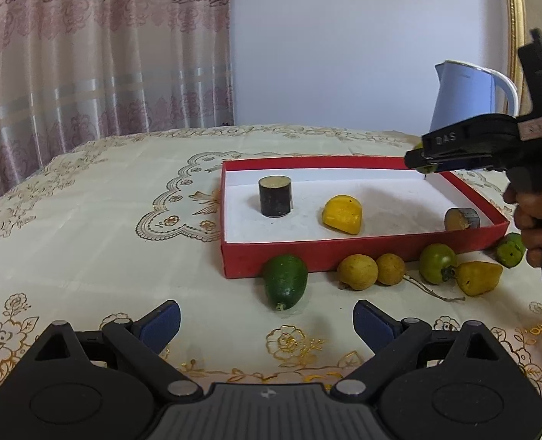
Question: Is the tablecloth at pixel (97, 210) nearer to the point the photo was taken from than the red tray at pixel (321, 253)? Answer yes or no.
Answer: No

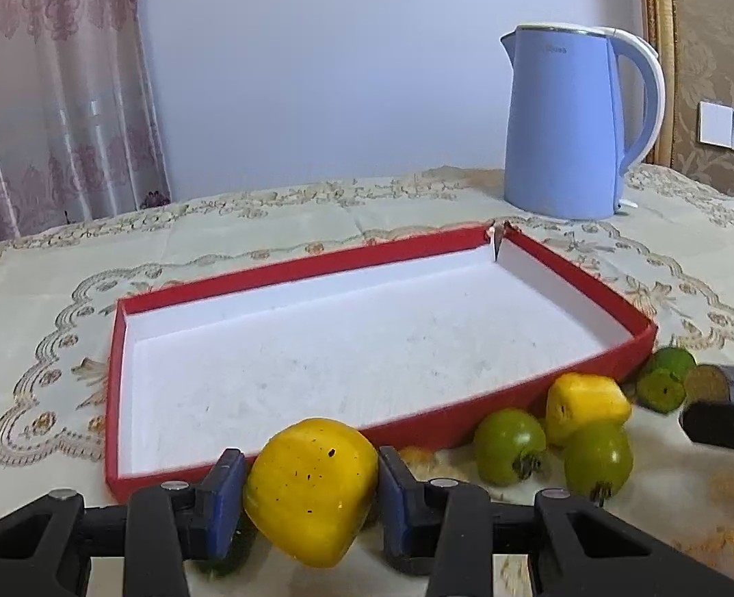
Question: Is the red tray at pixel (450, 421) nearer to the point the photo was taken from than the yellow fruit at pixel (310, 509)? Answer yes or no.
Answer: No

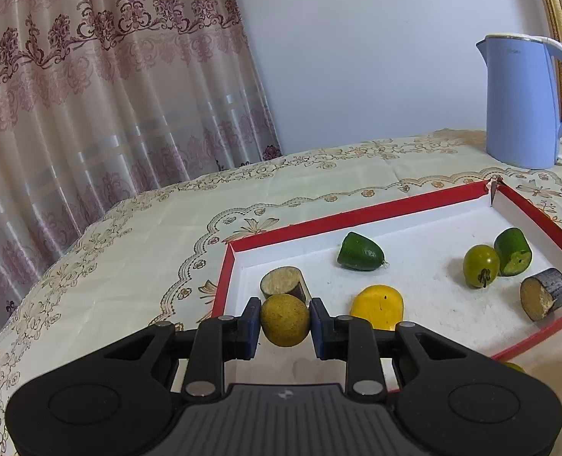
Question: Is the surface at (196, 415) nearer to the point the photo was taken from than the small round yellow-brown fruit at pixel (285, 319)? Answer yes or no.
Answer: Yes

